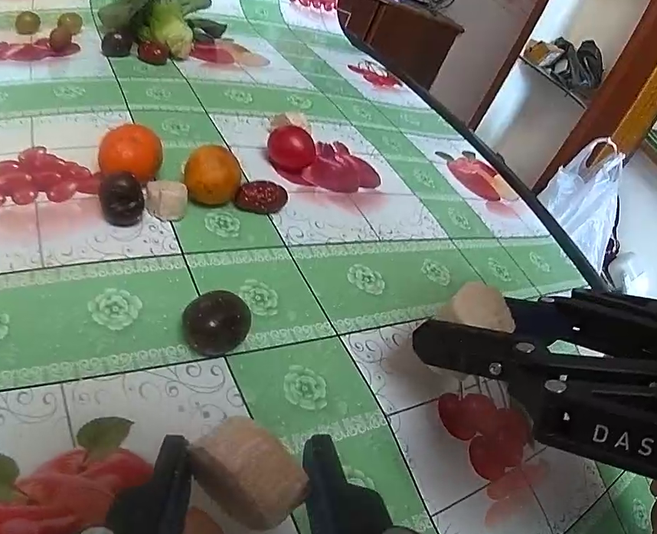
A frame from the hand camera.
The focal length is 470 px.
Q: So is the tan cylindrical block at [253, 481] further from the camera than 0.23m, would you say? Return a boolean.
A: False
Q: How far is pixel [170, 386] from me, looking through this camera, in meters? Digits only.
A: 0.165
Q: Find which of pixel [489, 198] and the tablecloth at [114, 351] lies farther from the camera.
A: pixel [489, 198]
